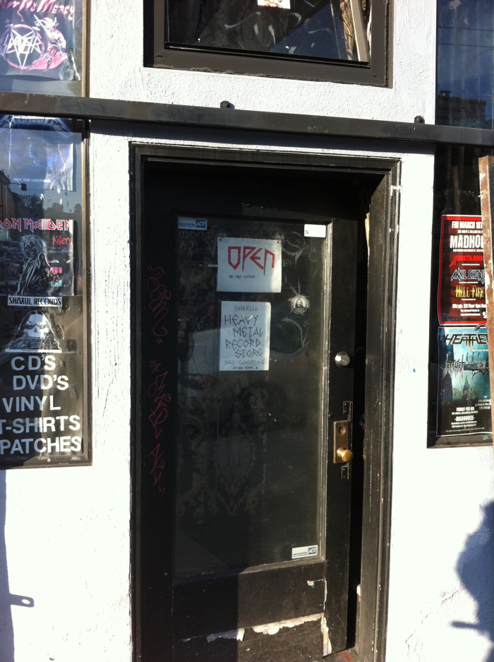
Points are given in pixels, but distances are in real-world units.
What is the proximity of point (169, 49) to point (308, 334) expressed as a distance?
1494mm

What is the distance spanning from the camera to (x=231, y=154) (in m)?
2.34

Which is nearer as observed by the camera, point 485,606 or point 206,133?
point 206,133

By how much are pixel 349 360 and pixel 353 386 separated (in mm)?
161

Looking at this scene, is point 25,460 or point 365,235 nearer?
point 25,460

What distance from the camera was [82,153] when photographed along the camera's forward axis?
7.35 feet

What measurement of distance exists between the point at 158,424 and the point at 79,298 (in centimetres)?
70

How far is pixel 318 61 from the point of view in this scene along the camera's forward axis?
2.46 m

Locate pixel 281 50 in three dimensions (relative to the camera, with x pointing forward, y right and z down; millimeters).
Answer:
(2504, 164, -1340)

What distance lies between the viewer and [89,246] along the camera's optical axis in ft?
7.41

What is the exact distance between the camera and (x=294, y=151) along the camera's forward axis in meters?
2.39

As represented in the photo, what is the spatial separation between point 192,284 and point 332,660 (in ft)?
6.99

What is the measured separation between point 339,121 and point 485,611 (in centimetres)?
260

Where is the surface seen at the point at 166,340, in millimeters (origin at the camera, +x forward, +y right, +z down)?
(2486, -384, 44)

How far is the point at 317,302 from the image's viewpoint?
2.76 metres

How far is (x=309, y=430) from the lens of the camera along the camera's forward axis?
2.79 m

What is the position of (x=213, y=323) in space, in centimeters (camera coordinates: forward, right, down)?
(262, -17, -4)

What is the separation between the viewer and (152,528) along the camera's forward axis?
2508 mm

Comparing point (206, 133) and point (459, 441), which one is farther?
point (459, 441)

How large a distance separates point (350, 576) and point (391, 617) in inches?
12.4

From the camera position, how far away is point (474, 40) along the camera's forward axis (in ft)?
8.80
